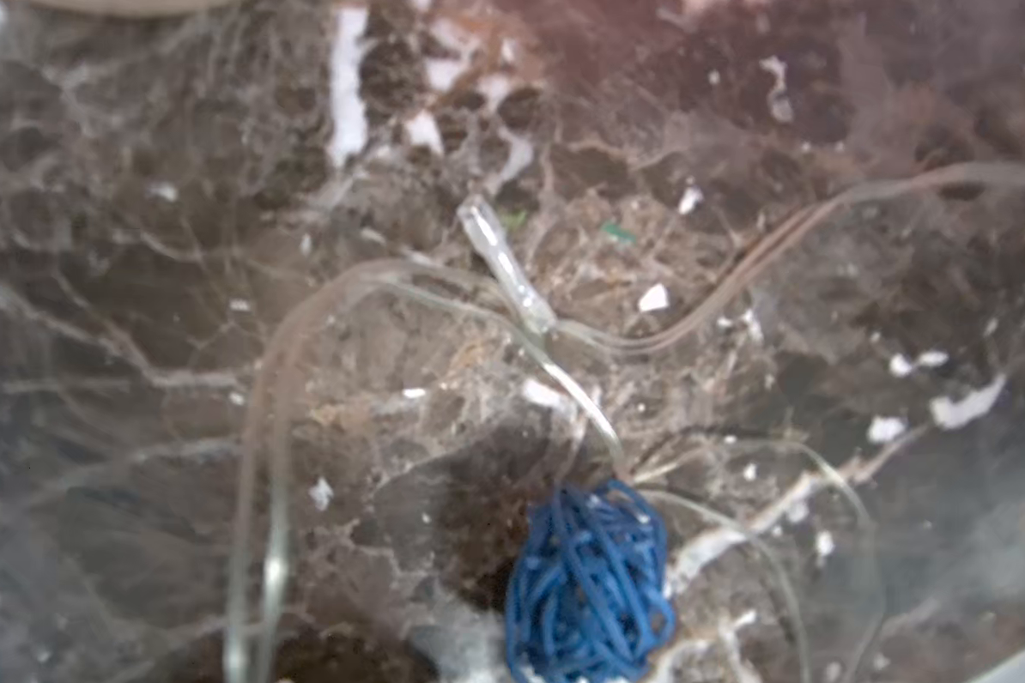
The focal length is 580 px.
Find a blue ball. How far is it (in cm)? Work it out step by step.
Pixel: (588, 610)
Endpoints: (506, 601), (662, 585)
Apparent size = sqrt((662 - 506)^2 + (601 - 585)^2) = 157 px
True size: about 2.3 cm
Distance from the camera = focal length * true size / apparent size = 580 * 2.3 / 157 = 8.5 cm
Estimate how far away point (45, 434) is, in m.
0.09
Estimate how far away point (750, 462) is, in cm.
11.5
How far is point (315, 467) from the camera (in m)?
0.10
